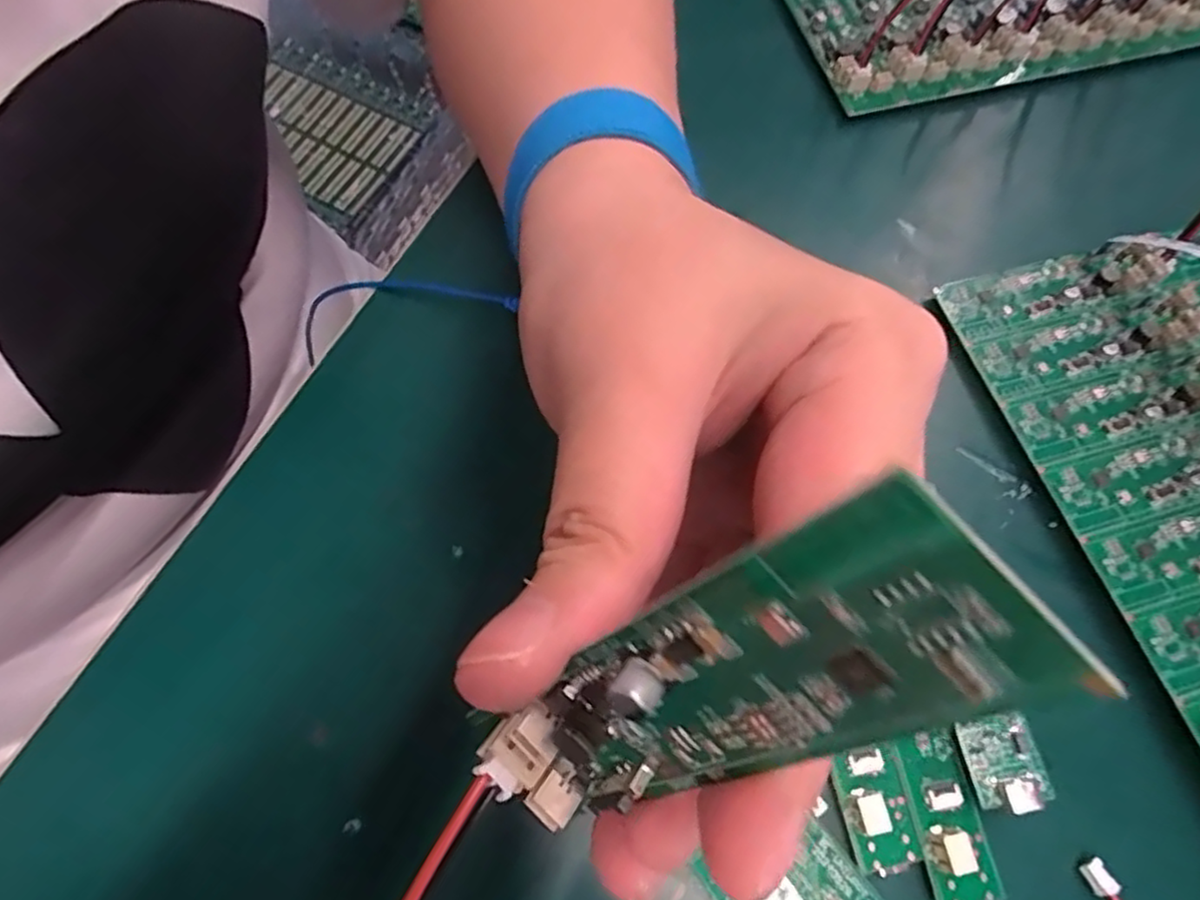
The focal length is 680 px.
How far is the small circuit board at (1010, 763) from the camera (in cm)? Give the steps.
Opposite edges: (989, 716), (1024, 814)
Physical size ≈ 2.6 cm
Apparent size = √((1024 - 989)² + (814 - 716)²) = 104 px
Distance from the camera = focal length · physical size / apparent size = 680 · 2.6 / 104 = 17.0 cm
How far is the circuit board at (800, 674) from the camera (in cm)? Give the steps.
Opposite edges: (480, 773), (1072, 633)
Physical size ≈ 6.9 cm
Apparent size = √((1072 - 480)² + (773 - 633)²) = 608 px
Distance from the camera = focal length · physical size / apparent size = 680 · 6.9 / 608 = 7.7 cm
